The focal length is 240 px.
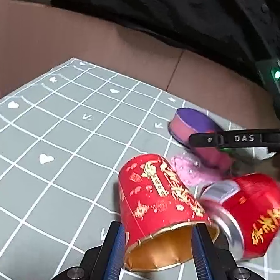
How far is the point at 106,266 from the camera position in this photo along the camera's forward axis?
0.08 metres

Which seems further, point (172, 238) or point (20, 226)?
point (172, 238)

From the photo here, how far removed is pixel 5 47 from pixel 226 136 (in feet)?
1.87

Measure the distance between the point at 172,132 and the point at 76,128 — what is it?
13.4cm

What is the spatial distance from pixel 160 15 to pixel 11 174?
1.096ft

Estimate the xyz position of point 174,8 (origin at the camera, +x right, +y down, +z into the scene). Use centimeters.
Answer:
(5.4, -22.4, 35.3)

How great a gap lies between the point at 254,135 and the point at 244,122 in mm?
235

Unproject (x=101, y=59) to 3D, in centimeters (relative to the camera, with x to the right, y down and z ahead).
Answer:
(-8.0, -16.7, 46.3)

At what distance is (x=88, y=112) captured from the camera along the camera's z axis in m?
0.32

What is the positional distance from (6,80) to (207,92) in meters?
0.51

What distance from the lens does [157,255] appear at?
18.1cm

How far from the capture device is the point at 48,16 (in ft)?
1.45

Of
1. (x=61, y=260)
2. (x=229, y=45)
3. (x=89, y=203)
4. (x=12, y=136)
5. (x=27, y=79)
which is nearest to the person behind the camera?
(x=61, y=260)

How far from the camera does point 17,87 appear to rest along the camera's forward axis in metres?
0.56

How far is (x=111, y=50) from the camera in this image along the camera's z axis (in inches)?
17.69

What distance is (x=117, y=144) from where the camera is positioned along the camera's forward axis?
0.29 metres

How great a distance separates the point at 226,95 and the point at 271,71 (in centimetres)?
20.4

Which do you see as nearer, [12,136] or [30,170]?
[30,170]

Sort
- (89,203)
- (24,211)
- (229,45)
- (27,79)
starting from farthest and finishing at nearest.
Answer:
(27,79)
(229,45)
(89,203)
(24,211)

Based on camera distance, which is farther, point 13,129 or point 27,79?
point 27,79

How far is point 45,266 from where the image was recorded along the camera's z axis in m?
0.15

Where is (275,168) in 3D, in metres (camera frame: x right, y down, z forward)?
(0.159, 0.031, 0.244)

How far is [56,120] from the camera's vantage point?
28.8 centimetres
